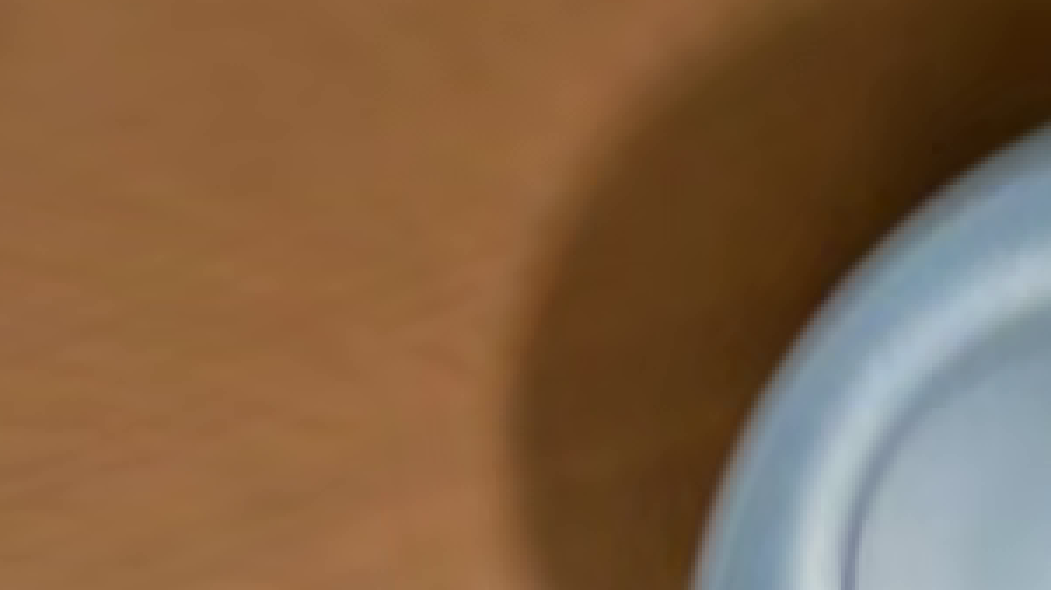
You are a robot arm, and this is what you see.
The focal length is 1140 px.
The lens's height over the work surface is 23.8 centimeters.
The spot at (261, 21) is 0.0 centimeters above the work surface.
